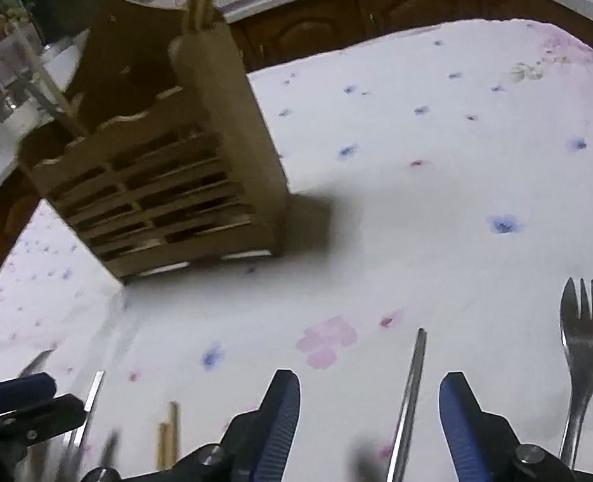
Estimate the true distance between point column 484, row 400 and point column 175, row 21. A rough figure will do. Tell me briefly.
Answer: About 257 mm.
Which one is more in the foreground, point column 446, row 29 or point column 541, row 198? Tell me briefly.
Answer: It's point column 541, row 198.
How far back from the lens is point column 484, row 400? A rough figure will do. Tell me briefly.
Answer: It's about 131 mm away.
Estimate depth: point column 259, row 418. A rough figure will do. Tell me briefly.
Answer: About 89 mm from the camera.
